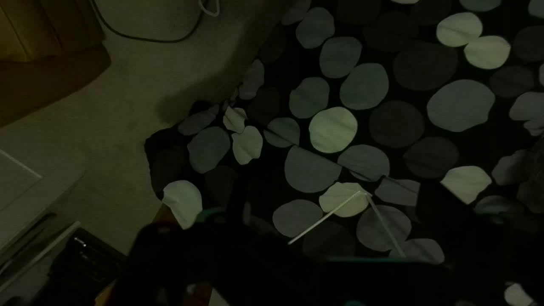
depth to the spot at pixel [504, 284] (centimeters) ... 7.8
